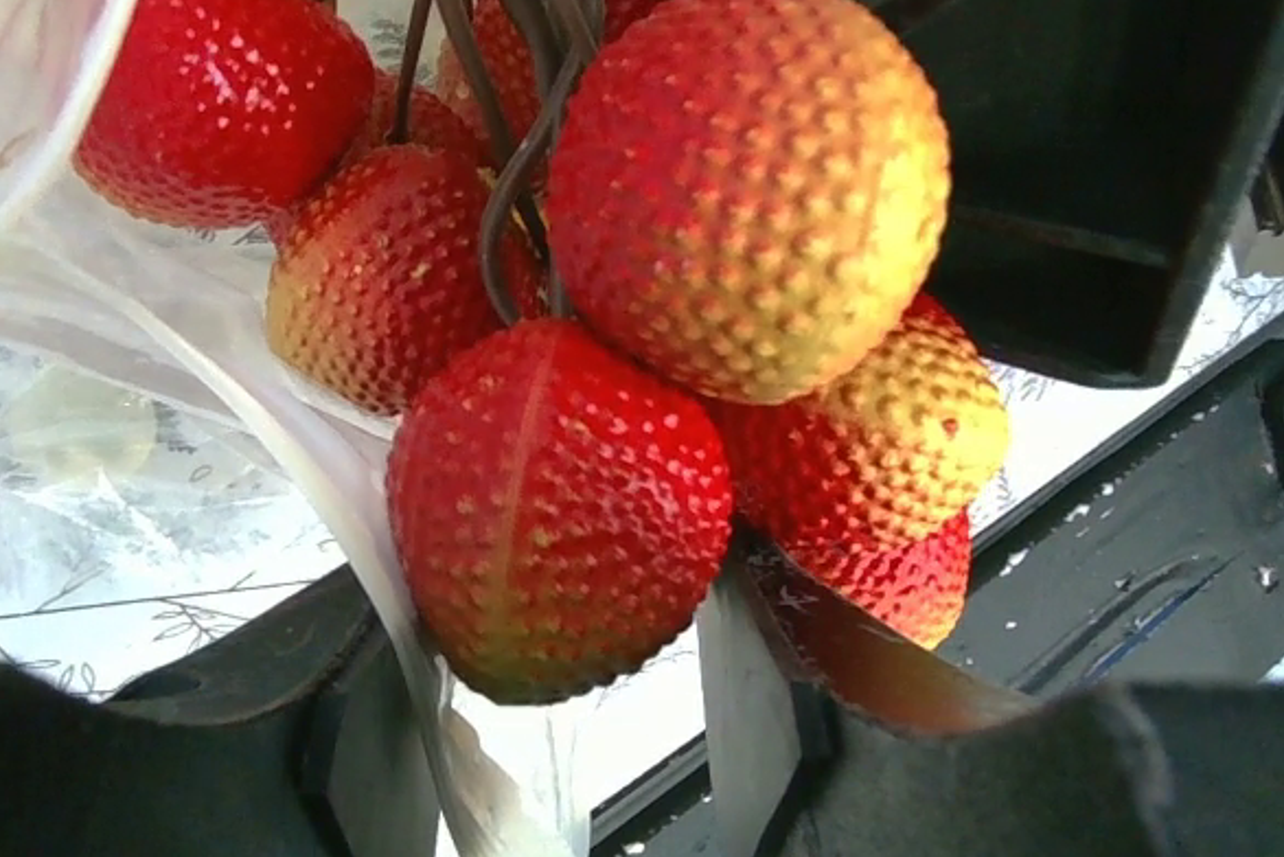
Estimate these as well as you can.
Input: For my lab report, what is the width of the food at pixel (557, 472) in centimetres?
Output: 3.6
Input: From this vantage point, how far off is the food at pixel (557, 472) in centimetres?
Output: 9.2
